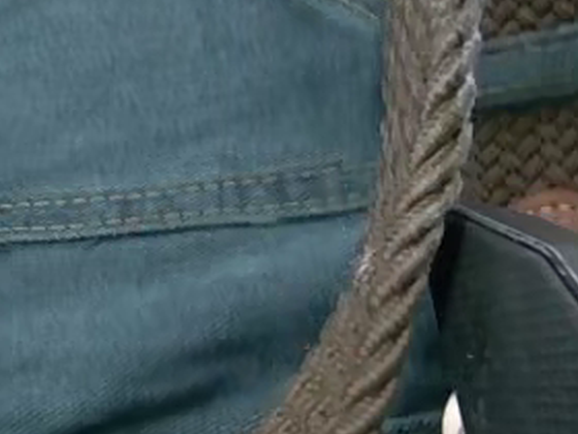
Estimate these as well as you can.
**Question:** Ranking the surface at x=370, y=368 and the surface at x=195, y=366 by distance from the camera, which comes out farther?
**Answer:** the surface at x=195, y=366

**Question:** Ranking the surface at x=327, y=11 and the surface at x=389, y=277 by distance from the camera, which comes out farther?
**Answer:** the surface at x=327, y=11

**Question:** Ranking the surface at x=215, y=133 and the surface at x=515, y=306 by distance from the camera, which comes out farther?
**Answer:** the surface at x=215, y=133

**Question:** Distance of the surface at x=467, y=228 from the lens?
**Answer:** approx. 3.6 inches

